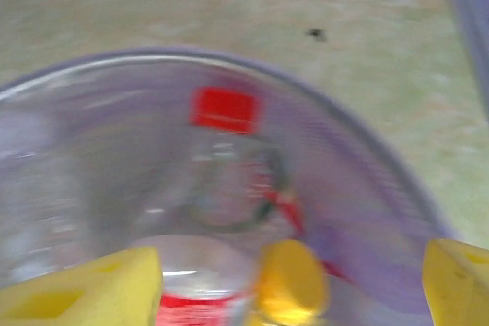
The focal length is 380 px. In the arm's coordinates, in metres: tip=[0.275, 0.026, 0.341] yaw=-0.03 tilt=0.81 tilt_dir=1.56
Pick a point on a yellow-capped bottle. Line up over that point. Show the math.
Yellow-capped bottle: pixel (292, 297)
Spot straight below the gripper: (296, 262)
Gap right in the image ≈ -0.003 m
Gap up in the image ≈ -0.016 m
Image right, in the arm's axes = (cos(yaw), sin(yaw)) = (cos(-0.03), sin(-0.03)) = (1.000, -0.030)
Image up, in the arm's axes = (-sin(yaw), cos(yaw)) = (0.030, 1.000)
Move = gap right × image right + gap up × image up = -0.003 × (1.000, -0.030) + (-0.016) × (0.030, 1.000) = (-0.003, -0.016) m
Target = tip + move = (0.275, 0.026) + (-0.003, -0.016) = (0.272, 0.010) m
Distance to move = √((-0.003)² + (-0.016)²) = 0.016 m
Lined up before moving (within 0.02 m)? 0.016 < 0.02, so yes
